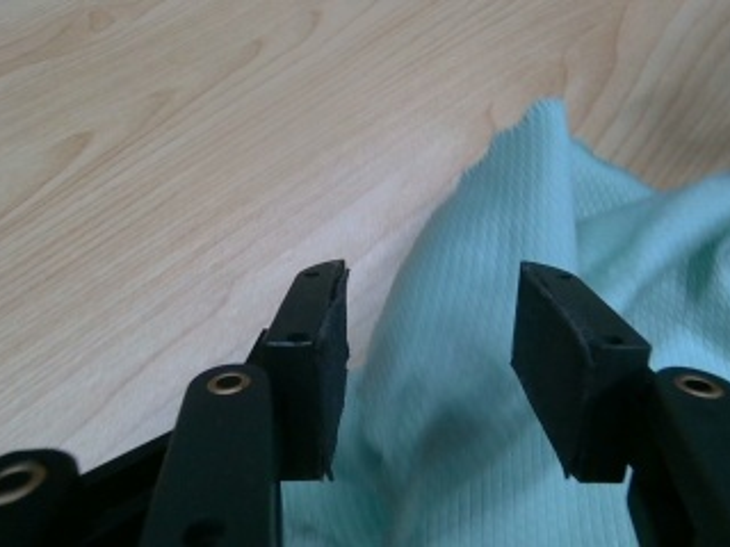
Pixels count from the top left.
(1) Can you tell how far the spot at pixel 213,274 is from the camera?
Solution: The scene depth at the spot at pixel 213,274 is 0.172 metres.
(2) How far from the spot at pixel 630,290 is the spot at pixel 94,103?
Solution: The real-world distance between the spot at pixel 94,103 and the spot at pixel 630,290 is approximately 0.217 metres.
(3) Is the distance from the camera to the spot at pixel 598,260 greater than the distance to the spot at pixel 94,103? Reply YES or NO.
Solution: NO
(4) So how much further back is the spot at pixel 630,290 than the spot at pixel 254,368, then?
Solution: The spot at pixel 630,290 sits deeper in the scene than the spot at pixel 254,368, by 0.083 metres.
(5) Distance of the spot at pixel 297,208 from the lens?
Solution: In this image, the depth of the spot at pixel 297,208 is roughly 0.185 metres.
